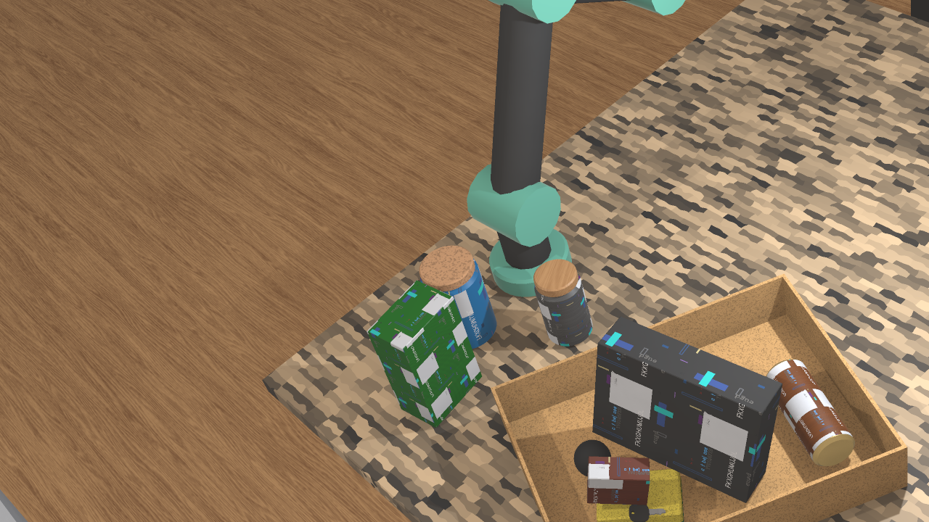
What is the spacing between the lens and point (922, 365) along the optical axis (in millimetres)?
1586

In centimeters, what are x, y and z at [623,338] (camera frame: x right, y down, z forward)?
(18.3, 8.9, 148.7)

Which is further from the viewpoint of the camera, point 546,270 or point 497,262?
point 497,262

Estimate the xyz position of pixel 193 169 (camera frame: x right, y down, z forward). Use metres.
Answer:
(-0.719, -0.244, 3.437)

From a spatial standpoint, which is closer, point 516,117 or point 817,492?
point 817,492

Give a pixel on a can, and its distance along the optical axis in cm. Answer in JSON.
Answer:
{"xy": [811, 414], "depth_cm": 150.9}

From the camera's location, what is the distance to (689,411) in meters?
1.458

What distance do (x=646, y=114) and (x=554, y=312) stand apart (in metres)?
0.490

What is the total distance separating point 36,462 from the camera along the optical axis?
9.270ft

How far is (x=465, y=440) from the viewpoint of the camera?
167.6 centimetres

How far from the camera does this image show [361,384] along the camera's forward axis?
1.787 meters

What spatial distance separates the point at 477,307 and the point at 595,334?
165mm

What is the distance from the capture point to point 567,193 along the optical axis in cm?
195.8

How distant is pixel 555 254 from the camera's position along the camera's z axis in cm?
182.3

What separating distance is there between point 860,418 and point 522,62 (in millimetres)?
600

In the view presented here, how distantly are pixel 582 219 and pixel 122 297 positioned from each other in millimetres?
1597

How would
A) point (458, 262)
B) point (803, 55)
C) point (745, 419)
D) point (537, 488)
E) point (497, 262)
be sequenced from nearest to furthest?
1. point (745, 419)
2. point (537, 488)
3. point (458, 262)
4. point (497, 262)
5. point (803, 55)

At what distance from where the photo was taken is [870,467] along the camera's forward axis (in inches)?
56.32
